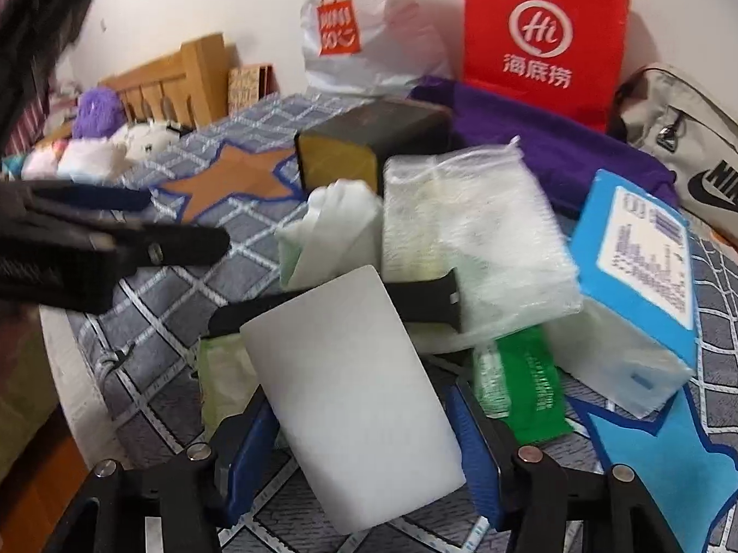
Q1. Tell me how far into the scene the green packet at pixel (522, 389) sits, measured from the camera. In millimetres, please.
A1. 125 mm

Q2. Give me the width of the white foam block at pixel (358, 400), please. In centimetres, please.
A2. 4.9 cm

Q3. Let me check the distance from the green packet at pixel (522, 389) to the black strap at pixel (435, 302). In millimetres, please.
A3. 53 mm

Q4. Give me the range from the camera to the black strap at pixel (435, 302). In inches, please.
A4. 5.6 in

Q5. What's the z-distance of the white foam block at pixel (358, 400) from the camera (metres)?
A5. 0.099 m

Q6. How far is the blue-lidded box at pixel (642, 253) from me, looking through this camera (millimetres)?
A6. 136 mm

